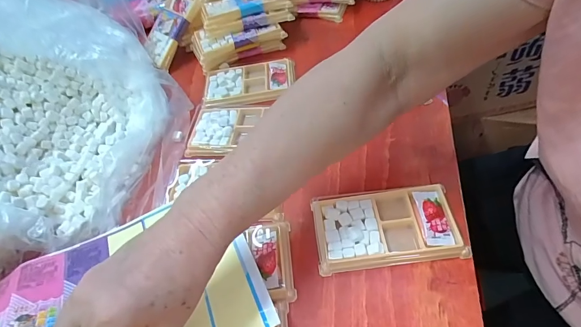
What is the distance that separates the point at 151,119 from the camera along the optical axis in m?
0.45

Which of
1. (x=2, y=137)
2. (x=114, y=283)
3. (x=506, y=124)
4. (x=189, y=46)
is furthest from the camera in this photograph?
(x=506, y=124)

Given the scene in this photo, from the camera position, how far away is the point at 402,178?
378 mm

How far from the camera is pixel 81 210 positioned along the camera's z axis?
393 mm

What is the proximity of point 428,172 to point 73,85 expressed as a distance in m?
0.49

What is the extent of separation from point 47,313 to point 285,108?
273 mm

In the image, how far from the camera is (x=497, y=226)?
514 mm

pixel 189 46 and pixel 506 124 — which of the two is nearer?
pixel 189 46

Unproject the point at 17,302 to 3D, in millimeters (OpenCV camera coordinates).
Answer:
(-242, 124, 305)

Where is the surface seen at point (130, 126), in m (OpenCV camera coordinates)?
(-0.225, -0.052, 0.484)

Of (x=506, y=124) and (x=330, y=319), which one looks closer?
(x=330, y=319)

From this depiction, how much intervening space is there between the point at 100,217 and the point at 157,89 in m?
0.19

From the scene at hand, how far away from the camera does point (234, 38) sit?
520 mm

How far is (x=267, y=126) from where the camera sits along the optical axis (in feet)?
0.90

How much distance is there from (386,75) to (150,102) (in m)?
0.32

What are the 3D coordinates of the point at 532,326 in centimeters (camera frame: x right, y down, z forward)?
(33.5, 22.7, 47.7)

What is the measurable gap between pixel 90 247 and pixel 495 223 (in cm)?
53.5

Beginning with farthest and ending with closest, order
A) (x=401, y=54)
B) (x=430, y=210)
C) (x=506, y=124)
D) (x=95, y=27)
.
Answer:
(x=506, y=124) → (x=95, y=27) → (x=430, y=210) → (x=401, y=54)

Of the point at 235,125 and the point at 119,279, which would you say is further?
the point at 235,125

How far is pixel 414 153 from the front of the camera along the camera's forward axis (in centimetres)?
39.9

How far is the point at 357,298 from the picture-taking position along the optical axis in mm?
313

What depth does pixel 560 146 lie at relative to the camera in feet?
0.85
